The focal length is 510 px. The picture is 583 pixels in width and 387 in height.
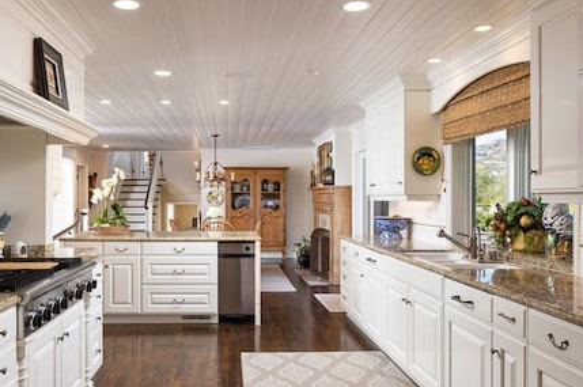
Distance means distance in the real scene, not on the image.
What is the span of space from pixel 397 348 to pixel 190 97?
3399 mm

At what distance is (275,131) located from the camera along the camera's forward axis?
27.7 feet

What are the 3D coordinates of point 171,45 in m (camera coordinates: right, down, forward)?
(-0.88, -1.08, 3.63)

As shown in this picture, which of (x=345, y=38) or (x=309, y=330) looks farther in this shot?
(x=309, y=330)

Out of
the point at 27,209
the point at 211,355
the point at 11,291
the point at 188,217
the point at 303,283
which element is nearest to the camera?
the point at 11,291

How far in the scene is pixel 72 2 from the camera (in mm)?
2748

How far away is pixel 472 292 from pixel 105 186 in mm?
3641

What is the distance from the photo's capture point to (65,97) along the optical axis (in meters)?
3.08

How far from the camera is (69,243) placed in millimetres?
5160

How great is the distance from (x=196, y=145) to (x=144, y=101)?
4.89m

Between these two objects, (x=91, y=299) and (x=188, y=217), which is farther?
(x=188, y=217)

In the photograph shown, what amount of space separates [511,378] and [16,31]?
9.47 feet

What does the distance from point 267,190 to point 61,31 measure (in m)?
8.01

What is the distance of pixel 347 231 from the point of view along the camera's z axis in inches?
322

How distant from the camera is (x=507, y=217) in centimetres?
354

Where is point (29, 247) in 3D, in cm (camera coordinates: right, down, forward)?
(-182, 38, 334)

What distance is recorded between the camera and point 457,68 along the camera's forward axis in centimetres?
421

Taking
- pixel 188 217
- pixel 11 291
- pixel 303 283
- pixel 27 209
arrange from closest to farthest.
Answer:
pixel 11 291, pixel 27 209, pixel 303 283, pixel 188 217

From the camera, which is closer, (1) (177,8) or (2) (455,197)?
(1) (177,8)

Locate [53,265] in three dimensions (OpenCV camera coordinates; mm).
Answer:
(-1361, 412, 2763)

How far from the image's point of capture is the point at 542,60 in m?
2.71

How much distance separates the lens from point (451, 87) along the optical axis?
172 inches

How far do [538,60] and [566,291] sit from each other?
1174 mm
